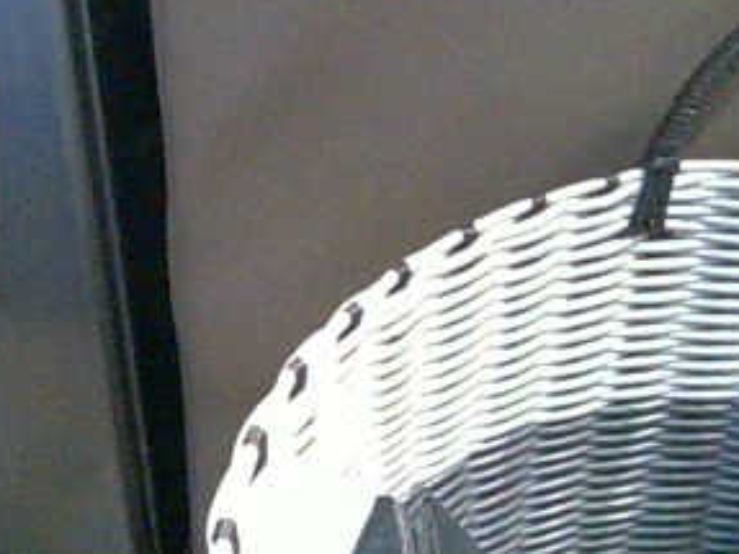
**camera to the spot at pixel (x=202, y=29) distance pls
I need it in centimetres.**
42.2 centimetres

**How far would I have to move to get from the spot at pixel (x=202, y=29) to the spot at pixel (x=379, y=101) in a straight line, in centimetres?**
8.0 centimetres

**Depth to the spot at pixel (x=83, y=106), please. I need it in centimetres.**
42.1 centimetres

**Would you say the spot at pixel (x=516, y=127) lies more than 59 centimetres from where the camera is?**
No

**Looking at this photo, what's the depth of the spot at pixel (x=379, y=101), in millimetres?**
434 millimetres

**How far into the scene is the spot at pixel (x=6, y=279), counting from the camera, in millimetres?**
459 millimetres

